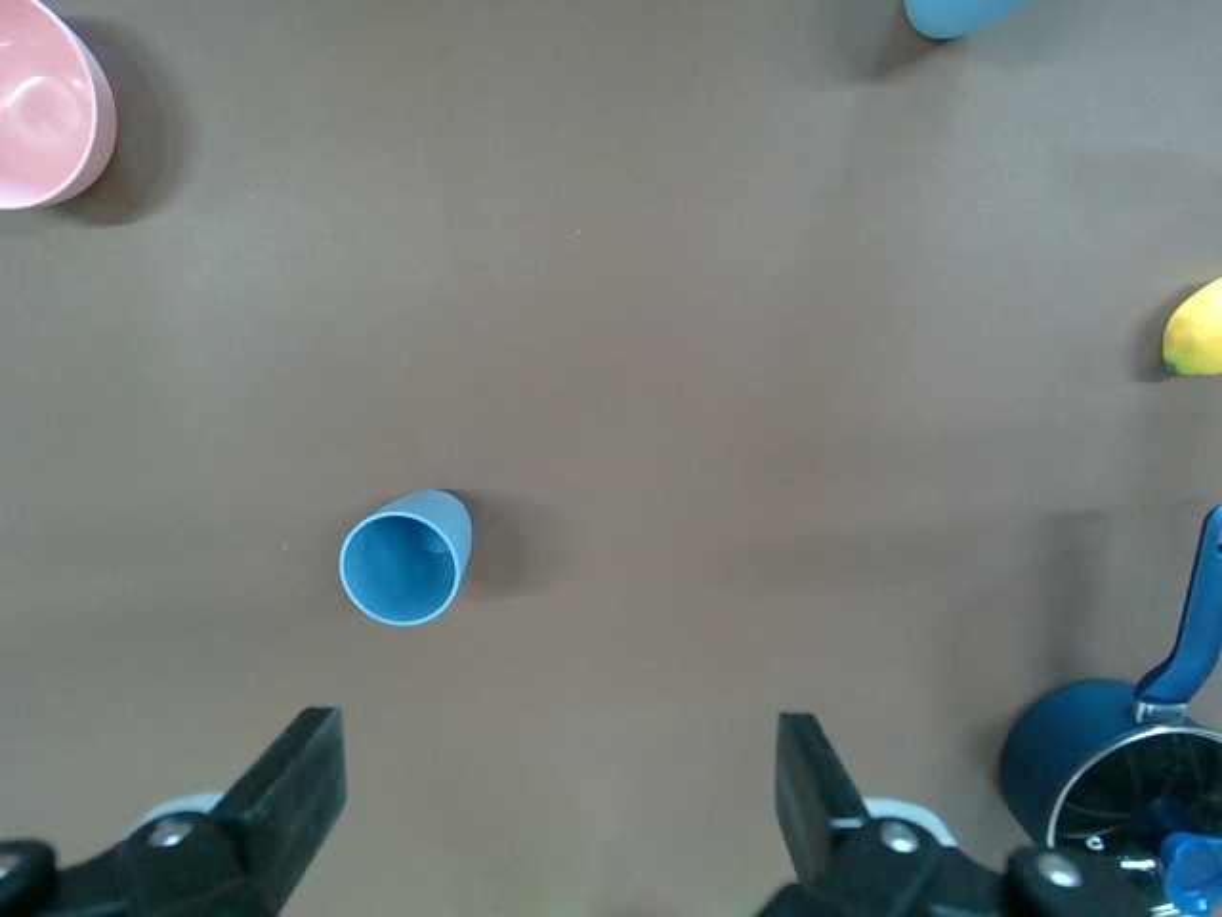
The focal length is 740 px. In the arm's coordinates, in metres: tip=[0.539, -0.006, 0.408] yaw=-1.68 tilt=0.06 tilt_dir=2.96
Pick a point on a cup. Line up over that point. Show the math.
Cup: at (405, 554)
Going straight down, the gripper lands at: (598, 443)
Offset right in the image ~ -0.144 m
Offset up in the image ~ -0.077 m
Image right, in the arm's axes = (cos(yaw), sin(yaw)) = (cos(-1.68), sin(-1.68)) = (-0.109, -0.994)
Image up, in the arm's axes = (-sin(yaw), cos(yaw)) = (0.994, -0.109)
Move = offset right * image right + offset up * image up = -0.144 * (-0.109, -0.994) + (-0.077) * (0.994, -0.109) = (-0.061, 0.152) m
New position = tip + move = (0.539, -0.006) + (-0.061, 0.152) = (0.478, 0.146) m
Distance to move = sqrt((-0.061)**2 + 0.152**2) = 0.164 m
Lined up to begin with (within 0.02 m)? 0.164 >= 0.02, so no
